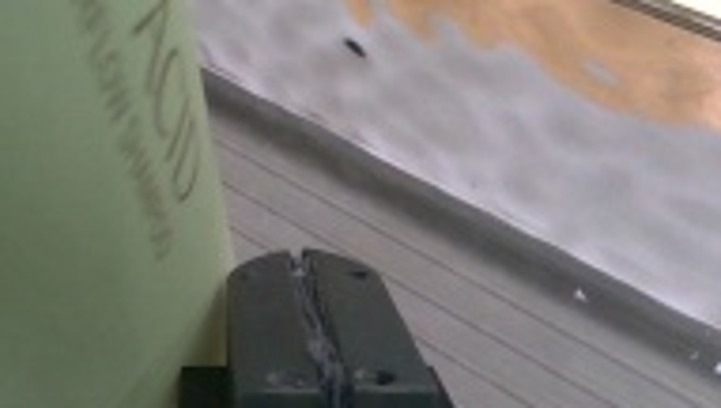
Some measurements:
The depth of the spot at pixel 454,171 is 21 cm.
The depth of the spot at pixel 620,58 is 16 cm.
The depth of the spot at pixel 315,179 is 22 cm.
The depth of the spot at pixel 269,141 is 23 cm.
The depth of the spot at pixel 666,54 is 16 cm.
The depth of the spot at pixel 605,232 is 20 cm.
